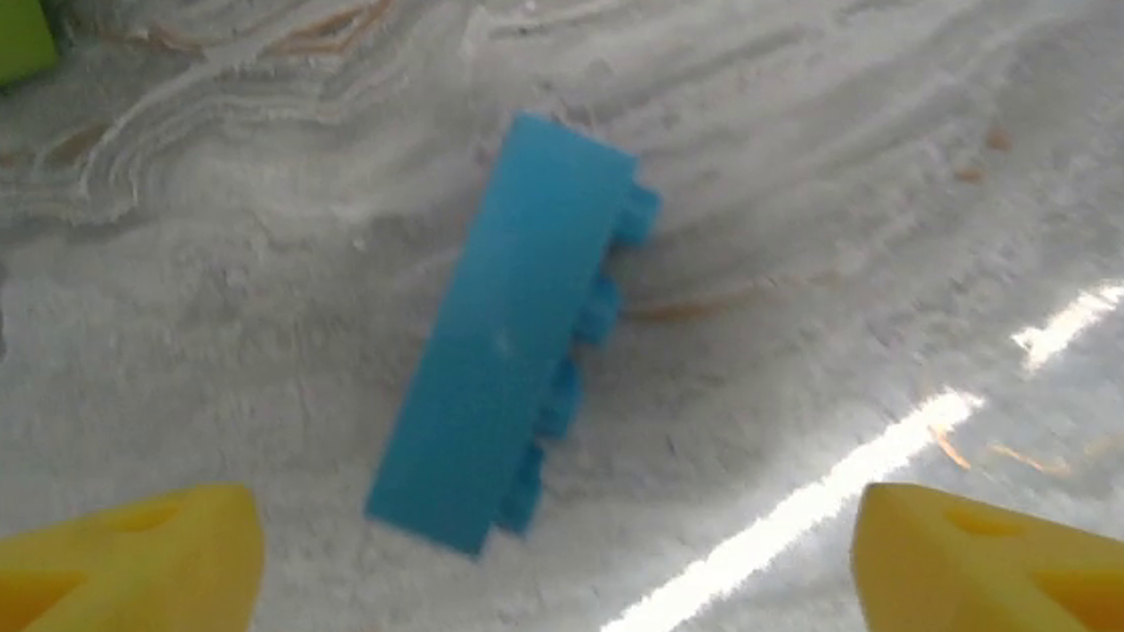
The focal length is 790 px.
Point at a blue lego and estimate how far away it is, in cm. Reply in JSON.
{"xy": [517, 332], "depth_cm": 11.3}
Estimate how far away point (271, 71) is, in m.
0.14
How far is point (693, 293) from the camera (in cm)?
14.3
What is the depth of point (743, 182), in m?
0.14
